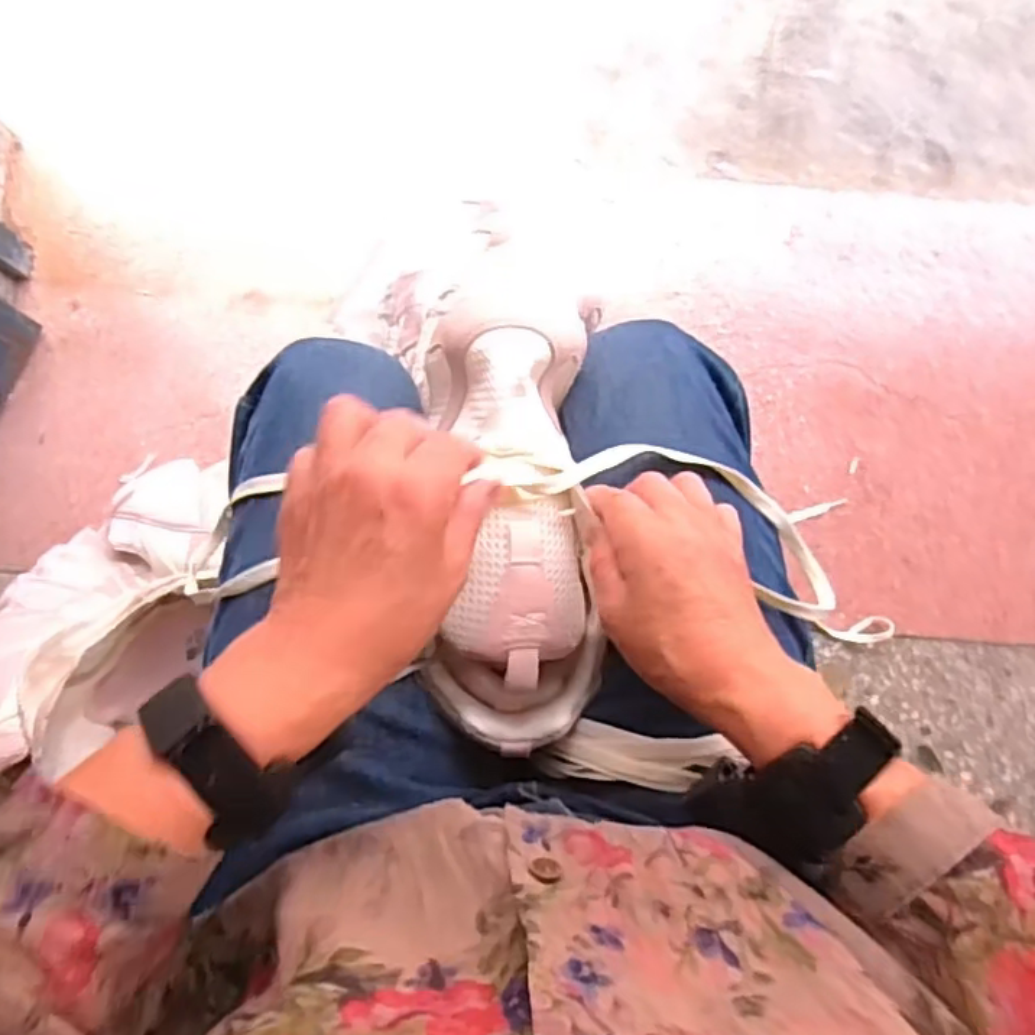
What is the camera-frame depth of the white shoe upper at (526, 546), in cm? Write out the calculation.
Edge pixels: (518, 289), (512, 755)
Physical size across the line of sight ≈ 24.2 cm
Size in pixels = √((518 - 512)² + (755 - 289)²) = 466 px
Focal length ≈ 830 px
Distance from the camera = focal length × physical size / size in pixels = 830 × 24.2 / 466 = 43.1 cm
